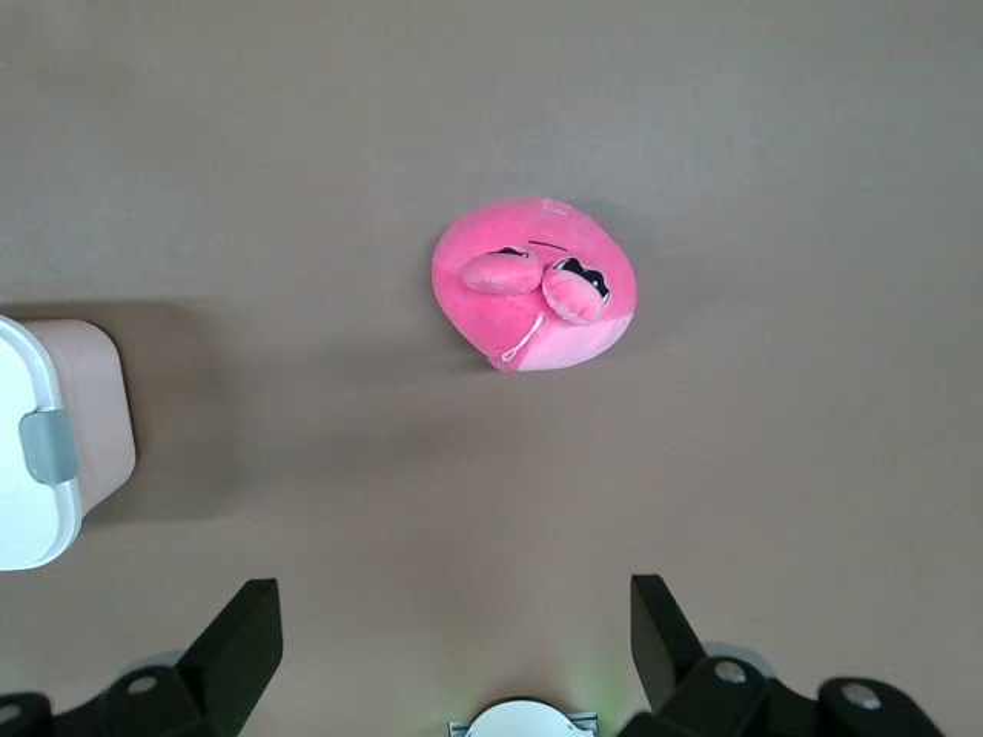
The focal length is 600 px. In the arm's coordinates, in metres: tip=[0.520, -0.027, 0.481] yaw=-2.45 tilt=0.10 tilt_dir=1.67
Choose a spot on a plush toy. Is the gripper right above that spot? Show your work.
Plush toy: pixel (533, 304)
Spot straight below the gripper: (500, 358)
Offset right in the picture ≈ 0.027 m
Offset up in the picture ≈ 0.049 m
Picture right, in the arm's axes = (cos(yaw), sin(yaw)) = (cos(-2.45), sin(-2.45)) = (-0.770, -0.638)
Picture up, in the arm's axes = (-sin(yaw), cos(yaw)) = (0.638, -0.770)
Move = offset right × picture right + offset up × picture up = 0.027 × (-0.770, -0.638) + 0.049 × (0.638, -0.770) = (0.010, -0.055) m
Target = tip + move = (0.520, -0.027) + (0.010, -0.055) = (0.530, -0.082) m
Distance to move = √(0.010² + (-0.055)²) = 0.056 m
Lined up (within 0.02 m)? 0.056 ≥ 0.02, so no
